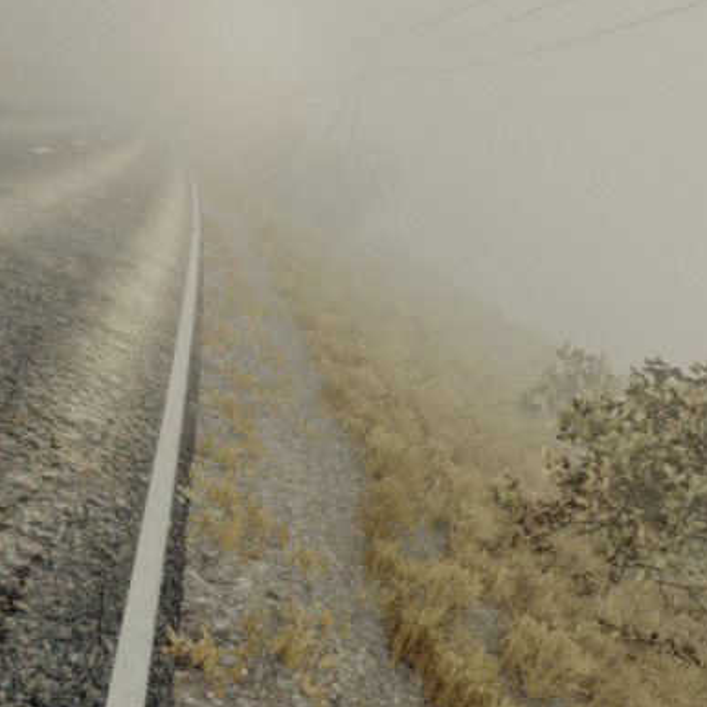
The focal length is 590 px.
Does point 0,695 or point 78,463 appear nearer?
point 0,695

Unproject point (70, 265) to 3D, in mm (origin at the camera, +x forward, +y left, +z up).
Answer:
(7997, 3512, 1093)

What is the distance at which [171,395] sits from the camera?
597 cm

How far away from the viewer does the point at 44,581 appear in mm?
3176

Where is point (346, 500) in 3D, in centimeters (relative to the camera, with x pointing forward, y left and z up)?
(593, 4, -149)

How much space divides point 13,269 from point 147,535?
171 inches

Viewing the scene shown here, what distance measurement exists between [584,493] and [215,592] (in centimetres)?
359

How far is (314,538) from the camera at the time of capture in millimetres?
5017

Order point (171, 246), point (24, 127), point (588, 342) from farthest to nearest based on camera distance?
point (588, 342) > point (24, 127) > point (171, 246)

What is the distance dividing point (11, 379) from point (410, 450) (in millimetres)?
3851

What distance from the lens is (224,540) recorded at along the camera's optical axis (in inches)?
170

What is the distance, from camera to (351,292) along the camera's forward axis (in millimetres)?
17649

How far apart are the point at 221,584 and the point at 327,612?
0.74 metres

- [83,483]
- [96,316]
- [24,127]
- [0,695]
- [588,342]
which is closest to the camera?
[0,695]

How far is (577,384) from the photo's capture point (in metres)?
13.3

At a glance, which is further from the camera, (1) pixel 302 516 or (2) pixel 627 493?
(2) pixel 627 493

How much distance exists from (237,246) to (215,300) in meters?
7.30

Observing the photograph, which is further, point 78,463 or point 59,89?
point 59,89

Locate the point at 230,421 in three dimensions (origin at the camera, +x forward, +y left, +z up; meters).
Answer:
(6.38, 1.25, -0.73)

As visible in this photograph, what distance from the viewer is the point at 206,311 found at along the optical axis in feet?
31.9

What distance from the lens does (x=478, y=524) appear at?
19.3 ft

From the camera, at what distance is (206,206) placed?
22526 mm
